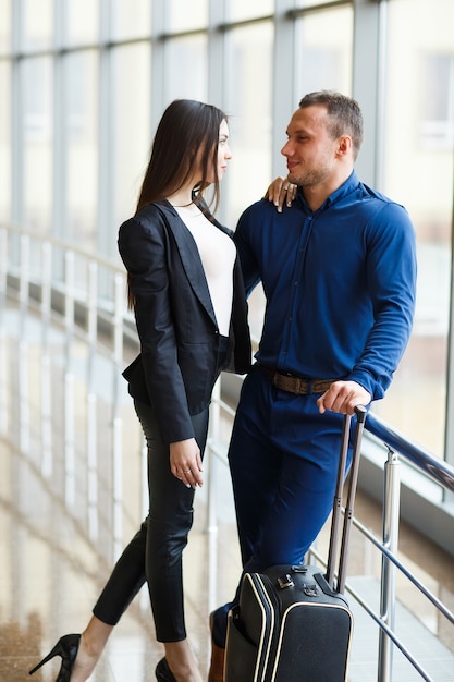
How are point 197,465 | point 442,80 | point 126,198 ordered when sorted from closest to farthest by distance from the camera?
point 197,465 < point 442,80 < point 126,198

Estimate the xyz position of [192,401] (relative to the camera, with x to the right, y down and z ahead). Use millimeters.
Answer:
(-83, 144, 4154)

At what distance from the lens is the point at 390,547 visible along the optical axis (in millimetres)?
3893

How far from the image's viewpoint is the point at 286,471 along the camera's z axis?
163 inches

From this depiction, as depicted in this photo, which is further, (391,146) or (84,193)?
(84,193)

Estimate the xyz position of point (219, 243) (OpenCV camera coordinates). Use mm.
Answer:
(-18, -231, 4139)

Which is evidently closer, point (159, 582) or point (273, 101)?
point (159, 582)

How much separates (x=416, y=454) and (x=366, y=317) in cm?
59

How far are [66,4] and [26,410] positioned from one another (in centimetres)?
732

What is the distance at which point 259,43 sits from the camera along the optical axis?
10443mm

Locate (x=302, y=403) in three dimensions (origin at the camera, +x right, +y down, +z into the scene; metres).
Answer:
(0.18, 0.15, 4.11)

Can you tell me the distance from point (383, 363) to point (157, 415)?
0.60 meters

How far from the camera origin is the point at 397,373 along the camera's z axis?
26.4 ft

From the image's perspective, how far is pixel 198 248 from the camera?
160 inches

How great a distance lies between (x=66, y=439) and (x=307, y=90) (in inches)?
90.8

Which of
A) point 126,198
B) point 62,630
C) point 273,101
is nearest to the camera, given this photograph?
point 62,630

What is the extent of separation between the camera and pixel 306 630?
352 centimetres

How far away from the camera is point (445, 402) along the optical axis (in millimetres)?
7049

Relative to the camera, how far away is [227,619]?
445 cm

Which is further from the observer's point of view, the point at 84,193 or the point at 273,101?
the point at 84,193

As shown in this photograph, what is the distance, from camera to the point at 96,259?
931 cm

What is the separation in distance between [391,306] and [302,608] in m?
0.72

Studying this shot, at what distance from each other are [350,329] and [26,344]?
29.2 ft
